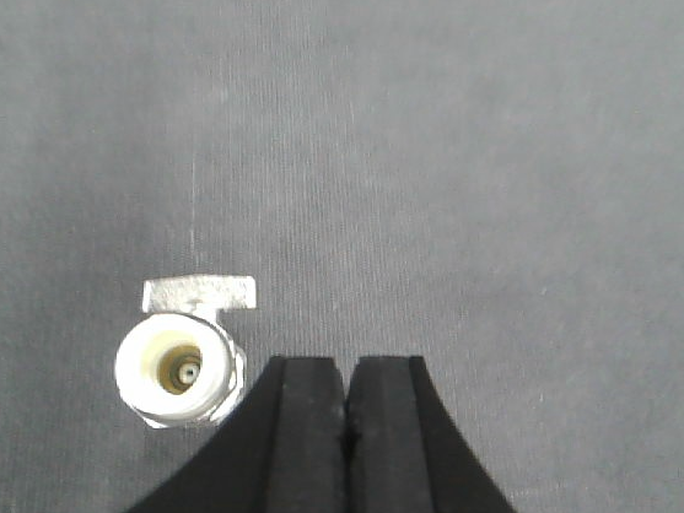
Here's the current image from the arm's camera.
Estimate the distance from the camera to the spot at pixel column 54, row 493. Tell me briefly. Approximately 28.3cm.
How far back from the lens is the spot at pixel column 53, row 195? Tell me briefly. Roughly 31.3cm.
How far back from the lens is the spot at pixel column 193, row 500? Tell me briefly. That's 7.3cm.
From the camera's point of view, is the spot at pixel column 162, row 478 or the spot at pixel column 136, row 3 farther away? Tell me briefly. That's the spot at pixel column 136, row 3.
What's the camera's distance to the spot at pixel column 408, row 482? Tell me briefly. Maybe 7.9cm.
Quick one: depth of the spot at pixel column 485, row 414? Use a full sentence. The camera is 29.7cm from the spot at pixel column 485, row 414.
